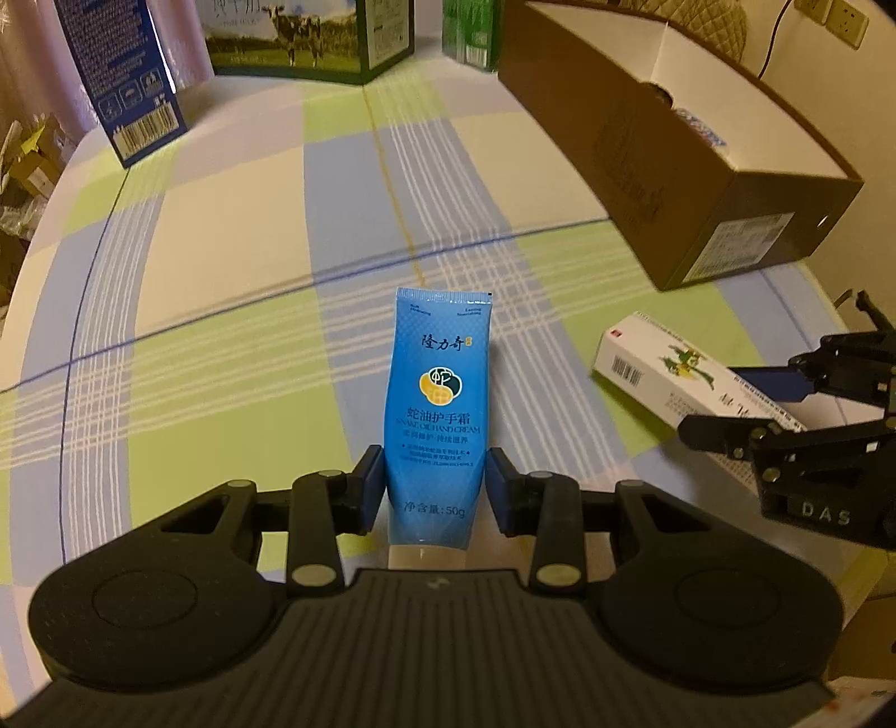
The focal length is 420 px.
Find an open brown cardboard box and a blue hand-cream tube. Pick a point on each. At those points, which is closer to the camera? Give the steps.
Open brown cardboard box: pixel (699, 185), depth: about 20.2 cm
Blue hand-cream tube: pixel (440, 392), depth: about 16.9 cm
Depths: 16.9 < 20.2
Answer: blue hand-cream tube
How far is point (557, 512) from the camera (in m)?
0.083
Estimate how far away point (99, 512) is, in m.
0.190
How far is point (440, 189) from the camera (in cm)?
32.1
